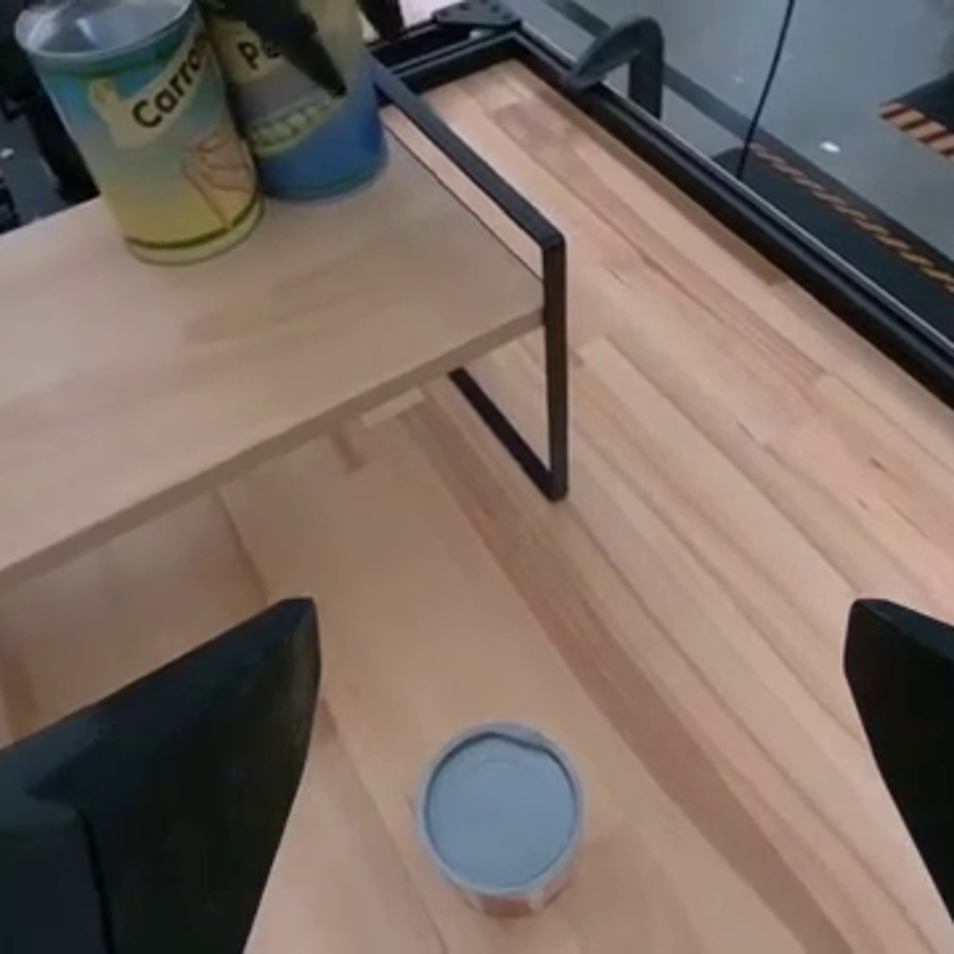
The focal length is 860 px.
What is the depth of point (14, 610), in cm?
46.0
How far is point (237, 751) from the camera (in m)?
0.081
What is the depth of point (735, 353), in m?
0.538
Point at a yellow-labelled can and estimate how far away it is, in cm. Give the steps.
Position in the image: (155, 128)
Opposite edges: (83, 153), (221, 80)
Apparent size = √((221 − 83)² + (153 − 80)²) = 156 px
Actual size ≈ 6.4 cm
Depth = focal length × actual size / apparent size = 860 × 6.4 / 156 = 35.3 cm
